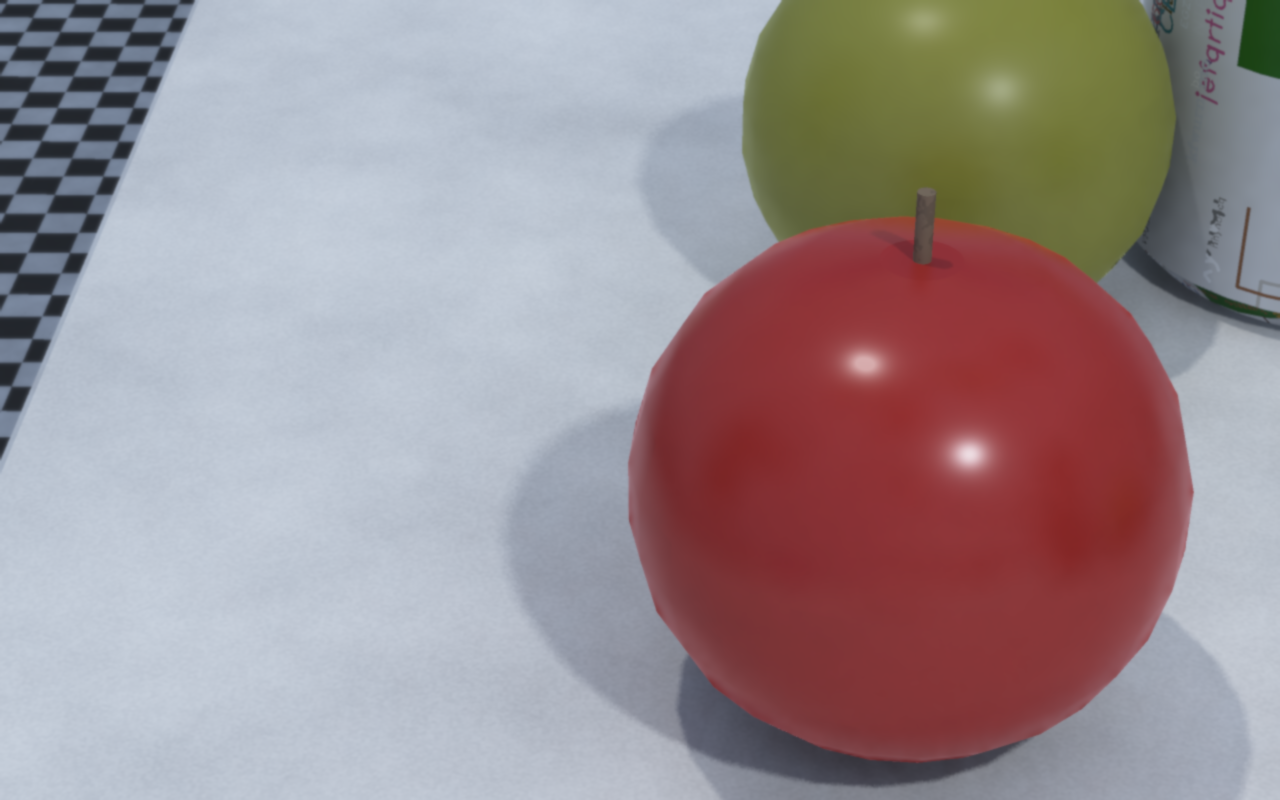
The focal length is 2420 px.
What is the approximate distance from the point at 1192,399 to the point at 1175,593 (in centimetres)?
5.9

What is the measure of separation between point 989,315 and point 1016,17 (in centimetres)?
11.0

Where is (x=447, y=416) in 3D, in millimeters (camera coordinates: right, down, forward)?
(-34, 3, 427)

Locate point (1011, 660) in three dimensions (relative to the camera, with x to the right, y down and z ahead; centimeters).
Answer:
(4.8, 3.4, 31.2)

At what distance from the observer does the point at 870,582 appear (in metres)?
0.306

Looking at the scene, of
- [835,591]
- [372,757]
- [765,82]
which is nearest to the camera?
[835,591]

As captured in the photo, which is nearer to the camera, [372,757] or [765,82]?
[372,757]

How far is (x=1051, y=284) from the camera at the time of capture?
324 mm

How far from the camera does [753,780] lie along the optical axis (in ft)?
1.131

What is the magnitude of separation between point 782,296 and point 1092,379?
42mm

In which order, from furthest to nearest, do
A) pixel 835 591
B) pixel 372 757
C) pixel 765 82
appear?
pixel 765 82 > pixel 372 757 > pixel 835 591

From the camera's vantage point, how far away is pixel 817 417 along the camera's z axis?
1.014 ft

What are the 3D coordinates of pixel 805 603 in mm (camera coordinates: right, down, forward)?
(21, 26, 310)

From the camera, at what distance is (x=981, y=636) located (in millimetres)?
309

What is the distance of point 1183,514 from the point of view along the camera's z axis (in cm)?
32.7

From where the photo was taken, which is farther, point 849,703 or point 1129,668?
point 1129,668

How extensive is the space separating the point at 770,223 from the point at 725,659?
0.439ft

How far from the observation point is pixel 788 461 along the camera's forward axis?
0.309 meters

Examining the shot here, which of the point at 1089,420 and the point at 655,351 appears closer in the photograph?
the point at 1089,420

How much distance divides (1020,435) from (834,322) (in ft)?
0.093

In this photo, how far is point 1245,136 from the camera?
0.433 m

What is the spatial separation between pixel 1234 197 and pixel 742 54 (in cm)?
15.2

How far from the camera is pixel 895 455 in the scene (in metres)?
0.305
